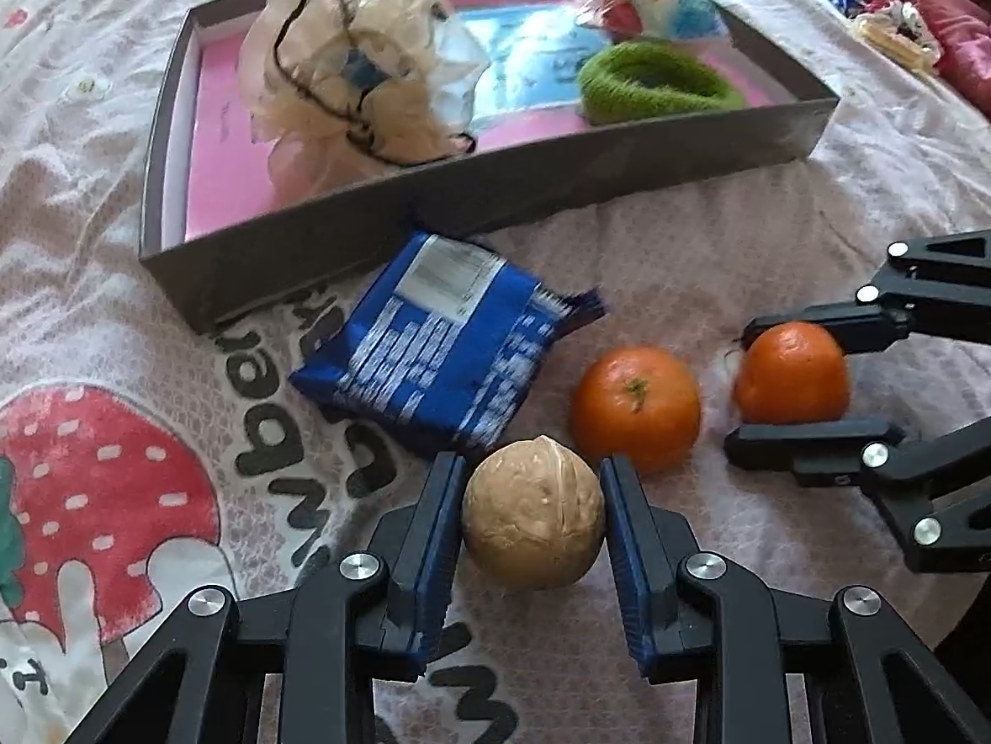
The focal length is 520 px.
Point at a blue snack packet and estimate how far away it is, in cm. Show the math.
Position in the image: (447, 363)
Opposite edges: (376, 281), (522, 403)
Span in the image = sqrt((522 - 376)^2 + (403 - 281)^2) = 190 px
Physical span ≈ 5.1 cm
Distance = focal length * physical span / span in the image = 520 * 5.1 / 190 = 14.0 cm
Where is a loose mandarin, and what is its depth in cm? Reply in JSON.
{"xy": [638, 409], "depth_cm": 13.6}
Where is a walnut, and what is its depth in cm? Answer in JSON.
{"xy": [532, 514], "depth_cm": 10.0}
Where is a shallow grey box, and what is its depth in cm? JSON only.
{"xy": [480, 194], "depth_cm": 16.4}
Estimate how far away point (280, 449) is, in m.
0.132
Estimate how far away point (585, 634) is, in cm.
12.1
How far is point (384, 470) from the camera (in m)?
0.136
